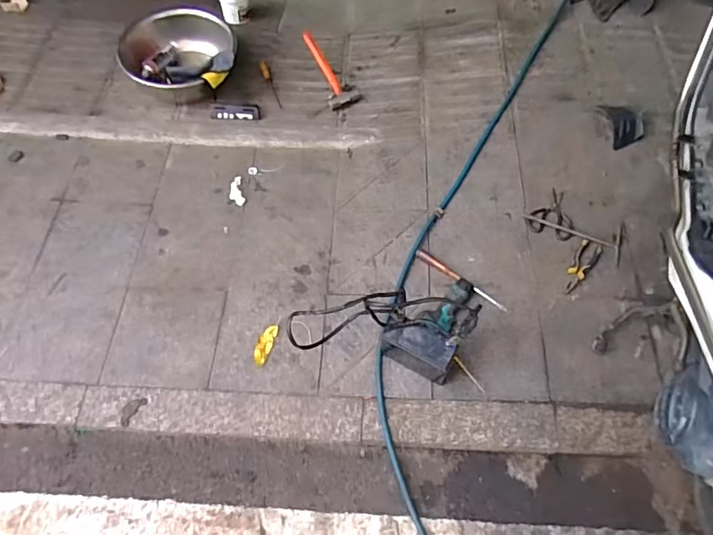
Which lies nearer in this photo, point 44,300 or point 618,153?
point 44,300

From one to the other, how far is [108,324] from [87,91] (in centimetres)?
93.3

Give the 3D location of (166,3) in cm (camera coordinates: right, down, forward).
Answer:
(-76.4, -106.3, 199.3)

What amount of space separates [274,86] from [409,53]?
51.3 centimetres

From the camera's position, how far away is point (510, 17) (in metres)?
1.839

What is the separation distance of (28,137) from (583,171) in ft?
5.963

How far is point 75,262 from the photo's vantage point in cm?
147.5

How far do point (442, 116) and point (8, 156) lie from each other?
1439mm

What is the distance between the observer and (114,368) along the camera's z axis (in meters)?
1.336

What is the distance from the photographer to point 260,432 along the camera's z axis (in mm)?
1255

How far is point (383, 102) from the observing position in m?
1.743

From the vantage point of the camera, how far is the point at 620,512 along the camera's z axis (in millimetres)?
1182

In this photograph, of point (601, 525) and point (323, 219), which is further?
point (323, 219)

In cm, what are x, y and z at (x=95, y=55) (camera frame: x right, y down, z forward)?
(-97.6, -79.0, 185.0)

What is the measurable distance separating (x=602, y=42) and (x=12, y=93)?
6.998 feet

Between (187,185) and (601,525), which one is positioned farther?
(187,185)

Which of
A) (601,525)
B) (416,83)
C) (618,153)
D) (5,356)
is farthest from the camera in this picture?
(416,83)

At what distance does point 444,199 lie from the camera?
5.038ft

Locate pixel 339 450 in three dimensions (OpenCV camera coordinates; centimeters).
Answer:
(-4.3, 45.7, 123.8)

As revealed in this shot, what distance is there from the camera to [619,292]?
1.362 m

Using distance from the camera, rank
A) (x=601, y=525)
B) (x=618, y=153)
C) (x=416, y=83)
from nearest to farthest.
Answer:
(x=601, y=525) < (x=618, y=153) < (x=416, y=83)

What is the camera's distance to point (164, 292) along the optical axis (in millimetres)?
1438

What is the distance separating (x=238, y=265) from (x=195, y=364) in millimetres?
314
